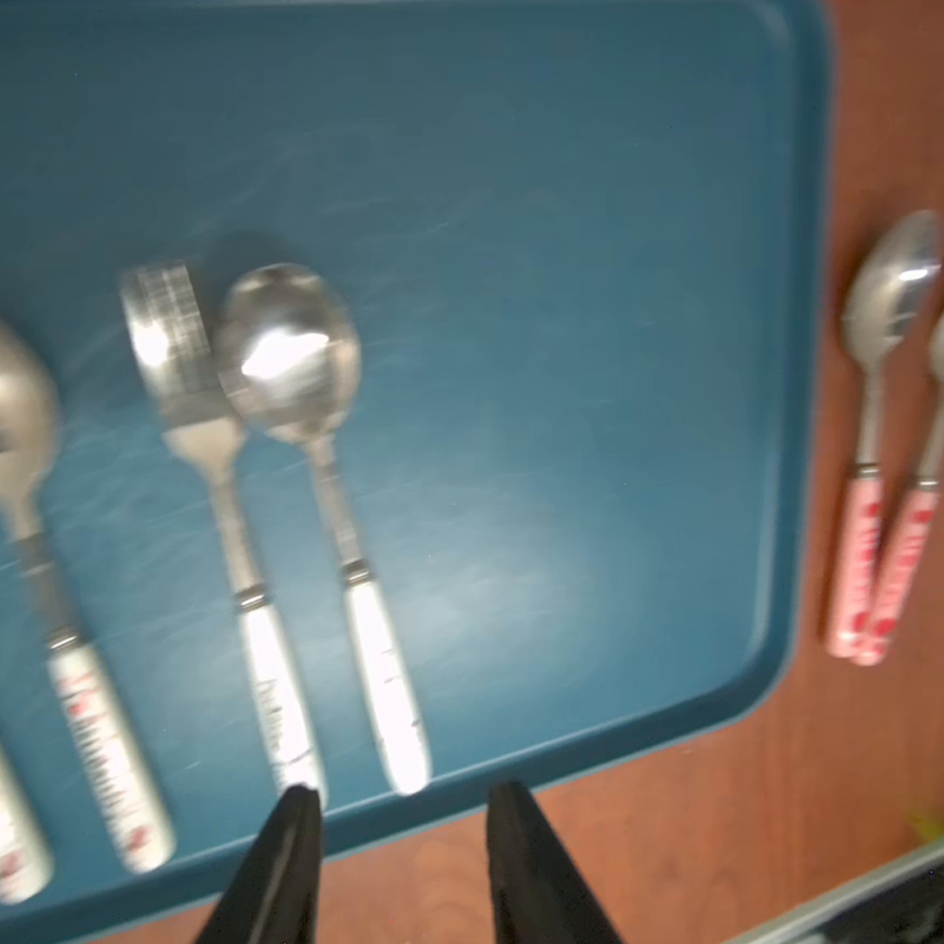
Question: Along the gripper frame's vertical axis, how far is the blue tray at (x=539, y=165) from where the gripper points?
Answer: 9.1 centimeters up.

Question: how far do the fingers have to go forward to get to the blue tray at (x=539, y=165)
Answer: 13.8 centimeters.

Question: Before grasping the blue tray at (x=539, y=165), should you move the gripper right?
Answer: Yes.

